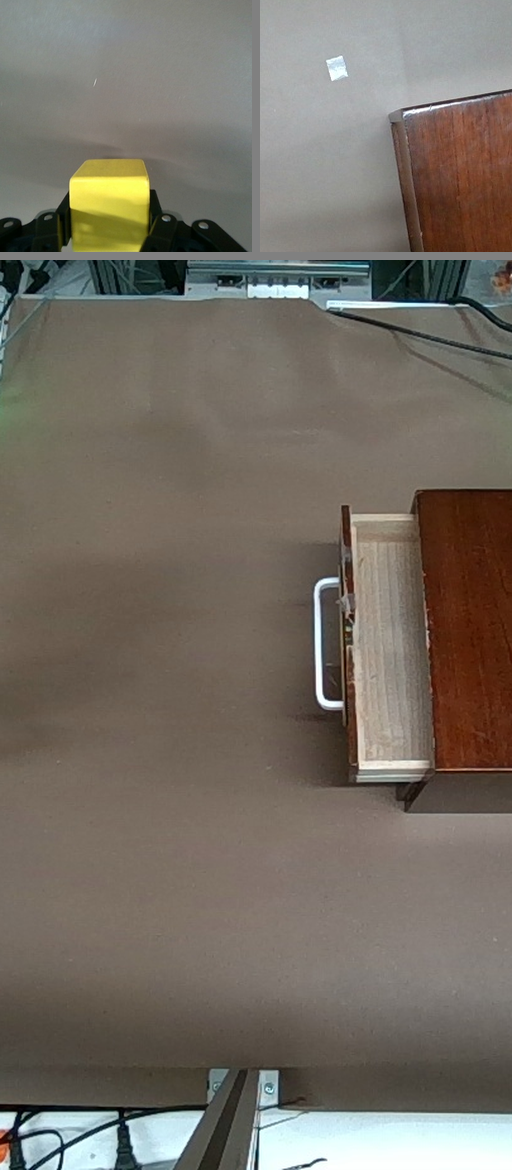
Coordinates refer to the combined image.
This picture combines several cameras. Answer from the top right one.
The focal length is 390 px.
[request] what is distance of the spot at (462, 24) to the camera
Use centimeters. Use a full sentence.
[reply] From where the picture was taken, the spot at (462, 24) is about 55.8 centimetres away.
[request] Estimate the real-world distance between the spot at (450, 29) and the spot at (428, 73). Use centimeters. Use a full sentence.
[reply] A straight line from the spot at (450, 29) to the spot at (428, 73) would be 6.3 centimetres long.
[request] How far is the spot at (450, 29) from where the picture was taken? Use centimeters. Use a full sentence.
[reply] The range from the camera to the spot at (450, 29) is 55.7 centimetres.
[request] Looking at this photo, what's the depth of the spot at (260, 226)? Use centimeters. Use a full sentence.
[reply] From the viewpoint of this photo, the spot at (260, 226) is 54.2 centimetres away.
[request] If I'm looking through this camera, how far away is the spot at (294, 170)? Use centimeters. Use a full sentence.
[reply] Along the camera's viewing axis, the spot at (294, 170) is 54.5 centimetres out.
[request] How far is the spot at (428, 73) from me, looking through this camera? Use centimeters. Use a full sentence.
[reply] The z-distance from the camera to the spot at (428, 73) is 55.6 centimetres.
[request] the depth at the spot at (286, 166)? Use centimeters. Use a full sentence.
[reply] The depth of the spot at (286, 166) is 54.4 centimetres.
